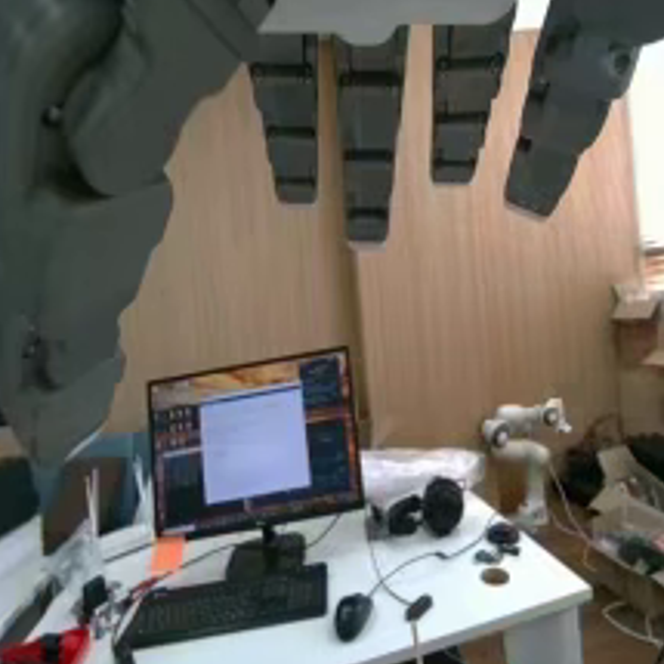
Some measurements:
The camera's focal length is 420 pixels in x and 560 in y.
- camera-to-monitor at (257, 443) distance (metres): 1.11
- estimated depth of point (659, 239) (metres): 2.92
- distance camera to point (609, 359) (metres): 2.95
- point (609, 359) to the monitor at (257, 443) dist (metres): 2.85
